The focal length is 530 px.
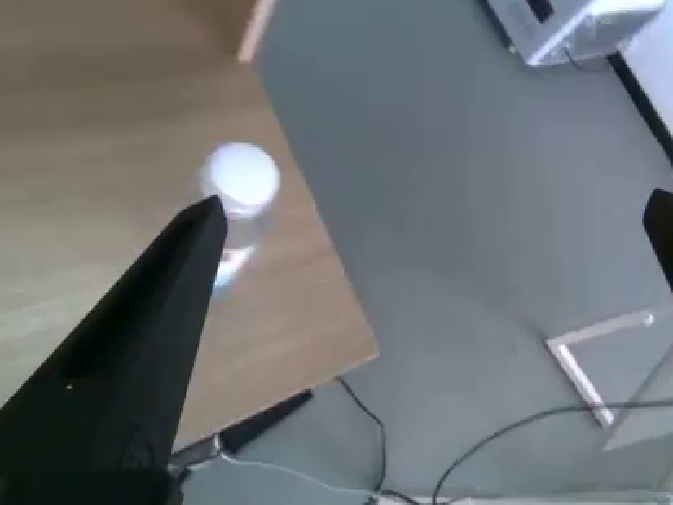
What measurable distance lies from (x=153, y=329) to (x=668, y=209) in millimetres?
99

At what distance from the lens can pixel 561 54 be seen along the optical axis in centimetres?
201.1

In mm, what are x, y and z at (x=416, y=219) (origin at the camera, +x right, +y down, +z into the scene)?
(240, -99, 1554)

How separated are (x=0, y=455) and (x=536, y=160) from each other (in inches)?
77.15

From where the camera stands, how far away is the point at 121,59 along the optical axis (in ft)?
1.619

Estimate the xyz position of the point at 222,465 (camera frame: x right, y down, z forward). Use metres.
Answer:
(-0.229, 0.436, 1.126)

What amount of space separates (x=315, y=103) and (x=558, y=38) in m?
0.981

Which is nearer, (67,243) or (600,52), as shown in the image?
(67,243)

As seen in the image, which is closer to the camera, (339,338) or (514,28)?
(339,338)

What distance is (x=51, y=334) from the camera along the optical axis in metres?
0.408

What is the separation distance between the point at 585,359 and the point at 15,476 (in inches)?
69.67

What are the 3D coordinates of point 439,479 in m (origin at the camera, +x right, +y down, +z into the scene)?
(0.255, 0.559, 1.296)

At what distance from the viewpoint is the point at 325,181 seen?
1.481 meters

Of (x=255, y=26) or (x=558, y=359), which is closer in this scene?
(x=255, y=26)

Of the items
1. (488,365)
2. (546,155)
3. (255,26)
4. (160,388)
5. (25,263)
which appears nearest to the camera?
(160,388)

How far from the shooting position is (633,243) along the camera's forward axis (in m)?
1.881

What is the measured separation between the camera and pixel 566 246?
174.7cm

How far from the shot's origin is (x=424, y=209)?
5.178 ft

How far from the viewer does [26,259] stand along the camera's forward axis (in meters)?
0.415

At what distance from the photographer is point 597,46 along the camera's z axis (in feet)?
6.827

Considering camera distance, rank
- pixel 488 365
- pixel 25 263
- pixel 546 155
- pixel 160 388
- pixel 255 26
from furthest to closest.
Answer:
pixel 546 155 > pixel 488 365 > pixel 255 26 > pixel 25 263 > pixel 160 388

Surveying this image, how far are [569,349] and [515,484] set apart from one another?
0.447 metres

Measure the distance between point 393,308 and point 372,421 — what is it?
0.298 meters
